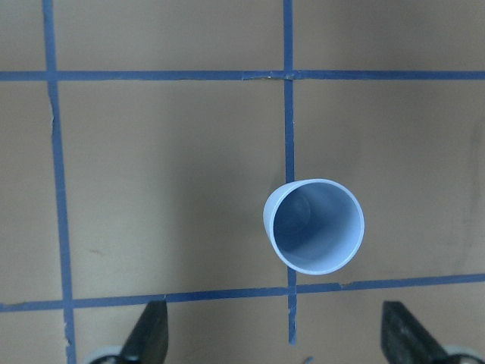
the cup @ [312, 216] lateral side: right
